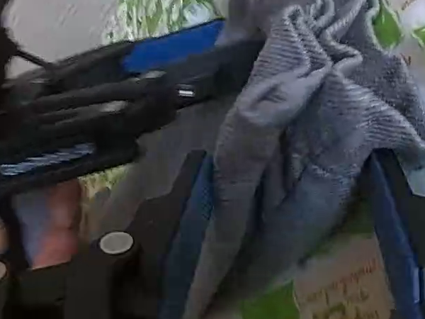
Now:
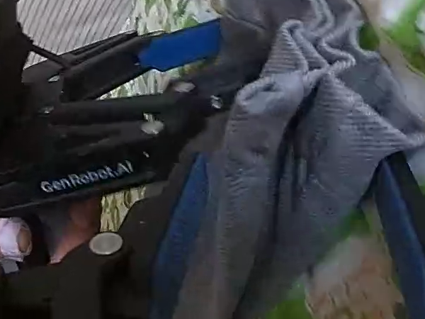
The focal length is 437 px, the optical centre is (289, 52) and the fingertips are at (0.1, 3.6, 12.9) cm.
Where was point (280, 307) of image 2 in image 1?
[264, 295]
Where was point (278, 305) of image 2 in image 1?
[262, 293]
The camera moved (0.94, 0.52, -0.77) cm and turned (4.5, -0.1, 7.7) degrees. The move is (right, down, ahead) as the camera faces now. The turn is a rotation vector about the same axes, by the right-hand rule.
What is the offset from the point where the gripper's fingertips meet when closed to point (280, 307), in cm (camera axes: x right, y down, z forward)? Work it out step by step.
Same point in image 1: (264, 295)
Lens distortion: too large to triangulate
Depth ~ 15.3 cm
Right of the camera ~ -0.4 cm
Down from the camera ~ 10.1 cm
From the fingertips = (right, down, depth) - fingertips = (-0.4, 10.1, 15.3) - (0.1, 3.6, 12.9) = (-0.5, 6.5, 2.4) cm
Between the fingers? no
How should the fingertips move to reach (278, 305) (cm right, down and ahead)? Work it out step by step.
Same point in image 1: (262, 293)
Lens distortion: too large to triangulate
Depth ~ 15.5 cm
Right of the camera ~ -0.4 cm
Down from the camera ~ 10.2 cm
From the fingertips = (right, down, depth) - fingertips = (-0.4, 10.2, 15.5) - (0.1, 3.6, 12.9) = (-0.5, 6.6, 2.6) cm
Between the fingers? no
